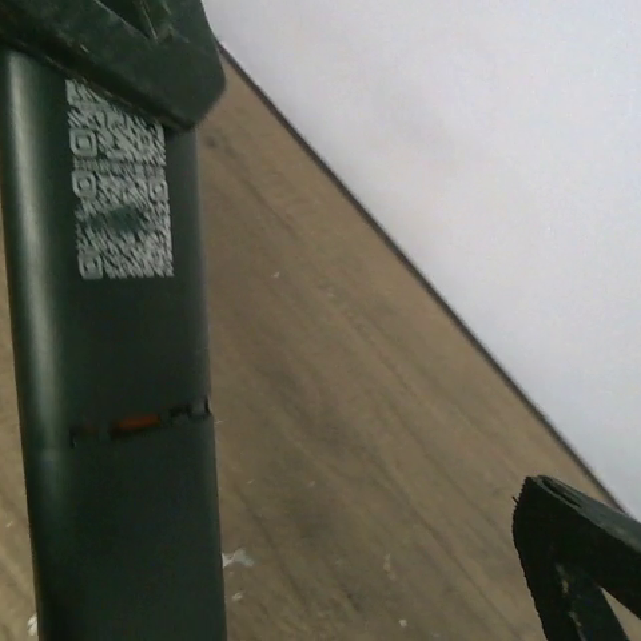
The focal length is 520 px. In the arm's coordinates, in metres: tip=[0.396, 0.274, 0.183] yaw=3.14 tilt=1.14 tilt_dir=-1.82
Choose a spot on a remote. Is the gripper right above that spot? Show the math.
Remote: at (108, 401)
Where the gripper would land: (218, 537)
Offset right in the image ≈ -0.031 m
Offset up in the image ≈ 0.016 m
Image right, in the arm's axes = (cos(yaw), sin(yaw)) = (cos(3.14), sin(3.14)) = (-1.000, 0.002)
Image up, in the arm's axes = (-sin(yaw), cos(yaw)) = (-0.002, -1.000)
Move = offset right * image right + offset up * image up = -0.031 * (-1.000, 0.002) + 0.016 * (-0.002, -1.000) = (0.031, -0.016) m
Goal = tip + move = (0.396, 0.274) + (0.031, -0.016) = (0.427, 0.258) m
Length of the move = sqrt(0.031^2 + (-0.016)^2) = 0.035 m
Lined up (within 0.02 m)? 0.035 >= 0.02, so no
